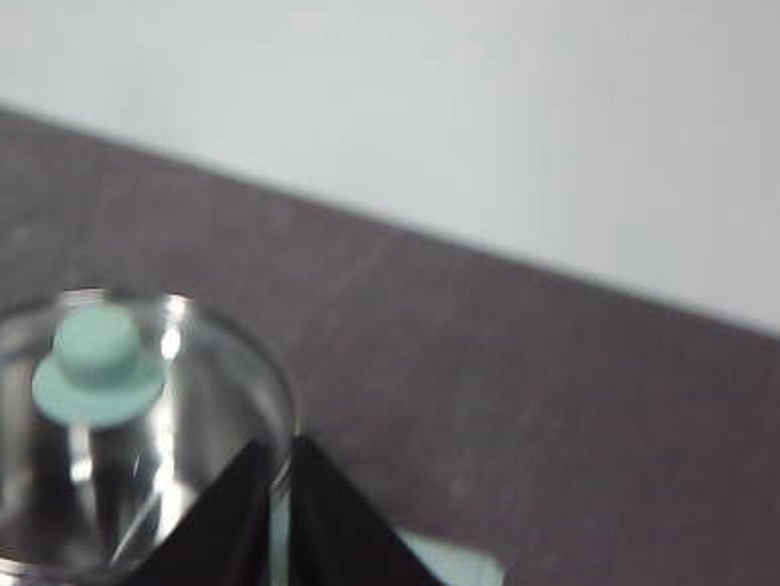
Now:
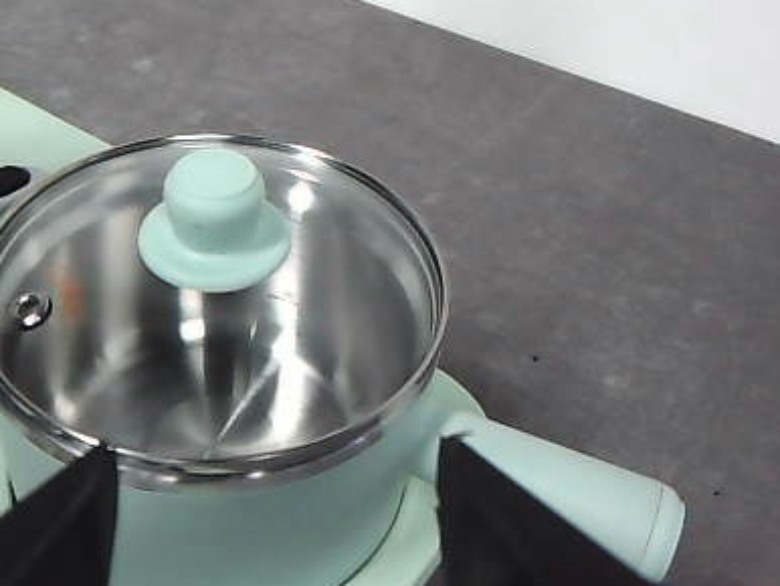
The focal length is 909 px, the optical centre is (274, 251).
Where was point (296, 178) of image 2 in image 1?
[167, 326]
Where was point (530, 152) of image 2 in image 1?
[375, 293]
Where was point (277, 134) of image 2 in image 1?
[149, 289]
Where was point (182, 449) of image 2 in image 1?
[77, 569]
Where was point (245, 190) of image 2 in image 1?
[124, 339]
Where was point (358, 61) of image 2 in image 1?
[219, 221]
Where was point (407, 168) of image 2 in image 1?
[268, 313]
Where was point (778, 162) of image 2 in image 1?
[582, 289]
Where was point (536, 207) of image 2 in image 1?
[383, 340]
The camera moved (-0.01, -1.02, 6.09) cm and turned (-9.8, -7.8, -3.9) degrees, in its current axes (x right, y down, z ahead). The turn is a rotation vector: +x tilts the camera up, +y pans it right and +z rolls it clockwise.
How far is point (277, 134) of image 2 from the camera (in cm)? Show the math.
Match in image 1: (149, 289)
Lens distortion: small
Without the rotation = (149, 289) rotated by (9.8, 7.8, 3.9) degrees = (276, 129)
Disparity in y = 129 - 134 = -5 px, too small to triangulate
Depth by eye ≈ 63.7 cm
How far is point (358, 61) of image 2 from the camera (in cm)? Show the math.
Match in image 1: (219, 221)
Lens distortion: small
Without the rotation = (219, 221) rotated by (9.8, 7.8, 3.9) degrees = (351, 63)
Disparity in x = 351 - 358 = -7 px, too small to triangulate
Depth by eye ≈ 72.1 cm
